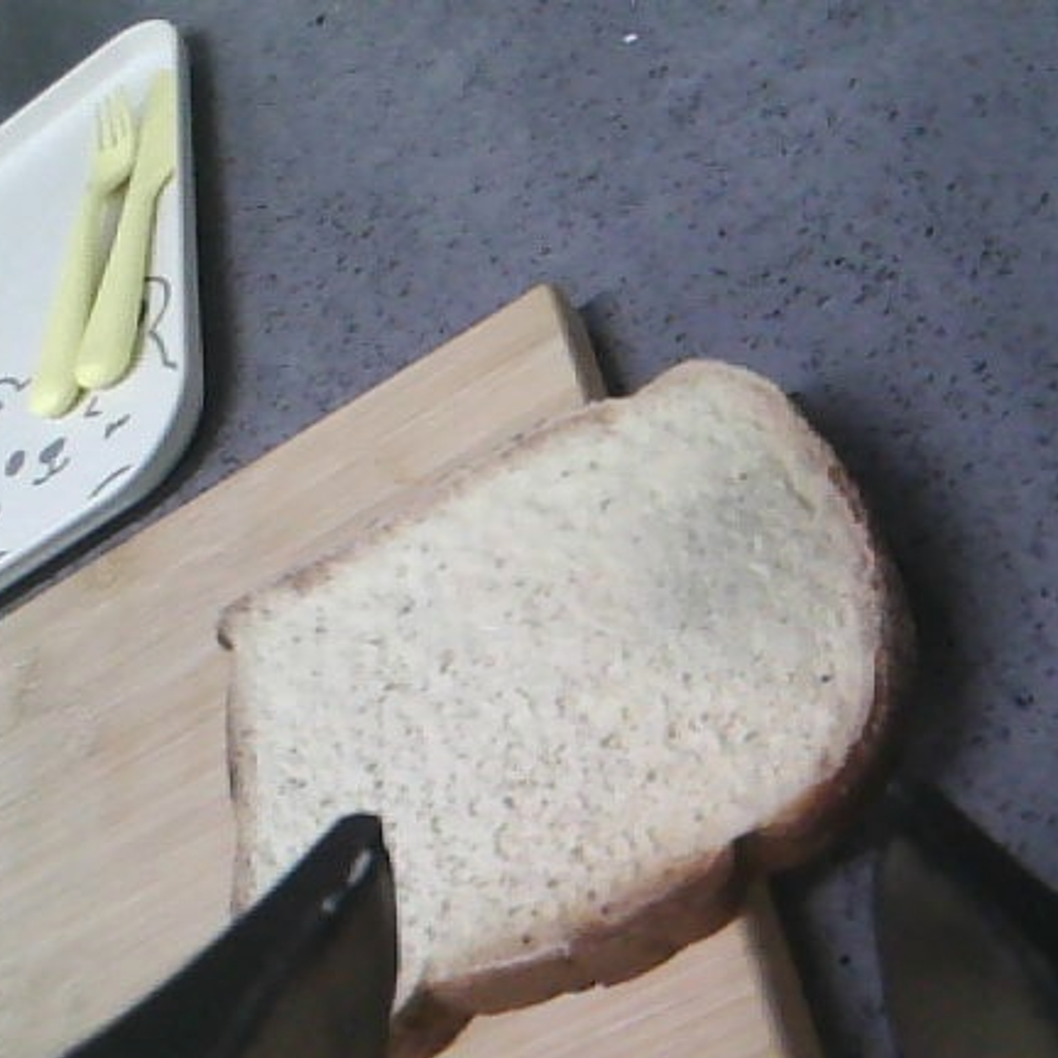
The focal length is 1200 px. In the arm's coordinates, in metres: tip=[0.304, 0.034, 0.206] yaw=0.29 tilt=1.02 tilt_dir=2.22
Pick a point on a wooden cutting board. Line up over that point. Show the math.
Wooden cutting board: pixel (37, 819)
Going straight down, the gripper lands at: (978, 1052)
Error right in the picture ≈ -0.214 m
Error up in the picture ≈ 0.072 m
Picture right, in the arm's axes = (cos(yaw), sin(yaw)) = (cos(0.29), sin(0.29)) = (0.958, 0.286)
Picture up, in the arm's axes = (-sin(yaw), cos(yaw)) = (-0.286, 0.958)
Move = error right × picture right + error up × picture up = -0.214 × (0.958, 0.286) + 0.072 × (-0.286, 0.958) = (-0.226, 0.008) m
Goal = tip + move = (0.304, 0.034) + (-0.226, 0.008) = (0.078, 0.042) m
Length of the move = √((-0.226)² + 0.008²) = 0.226 m
Lined up before moving (within 0.02 m)? 0.226 ≥ 0.02, so no
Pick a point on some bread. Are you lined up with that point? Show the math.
Bread: pixel (606, 679)
Going straight down, the gripper lands at: (978, 1052)
Error right in the picture ≈ -0.045 m
Error up in the picture ≈ 0.060 m
Picture right, in the arm's axes = (cos(yaw), sin(yaw)) = (cos(0.29), sin(0.29)) = (0.958, 0.286)
Picture up, in the arm's axes = (-sin(yaw), cos(yaw)) = (-0.286, 0.958)
Move = error right × picture right + error up × picture up = -0.045 × (0.958, 0.286) + 0.060 × (-0.286, 0.958) = (-0.060, 0.045) m
Goal = tip + move = (0.304, 0.034) + (-0.060, 0.045) = (0.244, 0.079) m
Length of the move = √((-0.060)² + 0.045²) = 0.075 m
Lined up (within 0.02 m)? 0.075 ≥ 0.02, so no
